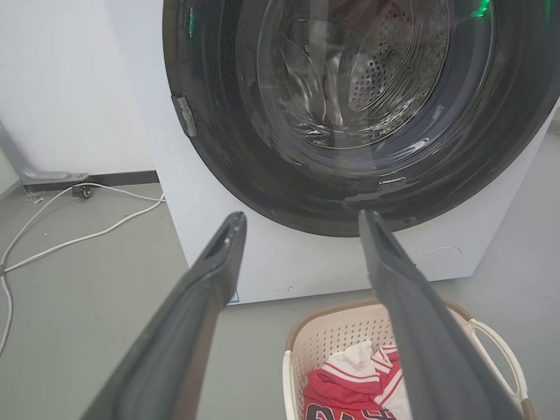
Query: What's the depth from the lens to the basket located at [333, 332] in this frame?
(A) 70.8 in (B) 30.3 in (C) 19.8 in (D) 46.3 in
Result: C
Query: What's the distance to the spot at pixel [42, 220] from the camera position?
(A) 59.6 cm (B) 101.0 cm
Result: B
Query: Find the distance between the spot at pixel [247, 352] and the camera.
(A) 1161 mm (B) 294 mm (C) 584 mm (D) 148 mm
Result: C
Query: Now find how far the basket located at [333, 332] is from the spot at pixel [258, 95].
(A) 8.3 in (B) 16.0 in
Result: B
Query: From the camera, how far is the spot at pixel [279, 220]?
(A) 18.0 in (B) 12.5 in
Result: A
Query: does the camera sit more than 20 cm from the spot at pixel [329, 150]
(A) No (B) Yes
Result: B
